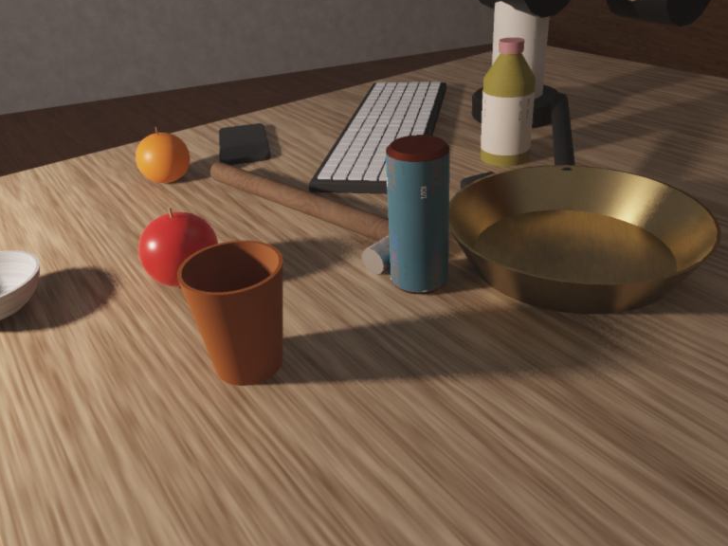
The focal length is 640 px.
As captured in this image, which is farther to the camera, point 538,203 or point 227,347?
point 538,203

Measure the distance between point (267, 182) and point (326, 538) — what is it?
18.63 inches

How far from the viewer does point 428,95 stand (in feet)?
3.407

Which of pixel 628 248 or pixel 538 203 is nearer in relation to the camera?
pixel 628 248

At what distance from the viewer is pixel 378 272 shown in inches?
23.87

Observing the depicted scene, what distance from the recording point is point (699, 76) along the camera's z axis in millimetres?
1096

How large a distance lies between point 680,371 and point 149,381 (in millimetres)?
401

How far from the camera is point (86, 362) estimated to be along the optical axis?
0.520 m

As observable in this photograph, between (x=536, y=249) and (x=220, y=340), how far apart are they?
327mm

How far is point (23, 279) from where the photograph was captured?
0.616 m

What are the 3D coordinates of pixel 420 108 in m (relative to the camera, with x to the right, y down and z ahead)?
(0.088, -0.256, 0.992)

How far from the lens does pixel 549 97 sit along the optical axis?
3.062 feet

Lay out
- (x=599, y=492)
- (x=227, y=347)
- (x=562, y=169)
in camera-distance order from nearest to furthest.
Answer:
(x=599, y=492)
(x=227, y=347)
(x=562, y=169)

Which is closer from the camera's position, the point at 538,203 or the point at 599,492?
the point at 599,492

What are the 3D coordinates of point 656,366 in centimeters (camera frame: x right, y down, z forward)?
(21.8, 7.0, 47.8)

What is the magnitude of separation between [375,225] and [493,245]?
120mm

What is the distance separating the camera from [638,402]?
0.447 metres

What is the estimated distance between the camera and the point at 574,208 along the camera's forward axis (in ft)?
2.264

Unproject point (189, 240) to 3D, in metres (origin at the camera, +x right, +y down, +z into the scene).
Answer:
(-0.158, -0.030, 0.574)

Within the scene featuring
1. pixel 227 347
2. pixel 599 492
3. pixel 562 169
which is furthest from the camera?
pixel 562 169

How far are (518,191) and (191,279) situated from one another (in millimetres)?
379

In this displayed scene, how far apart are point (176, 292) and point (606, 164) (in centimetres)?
54.2

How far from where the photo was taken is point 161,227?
576 millimetres
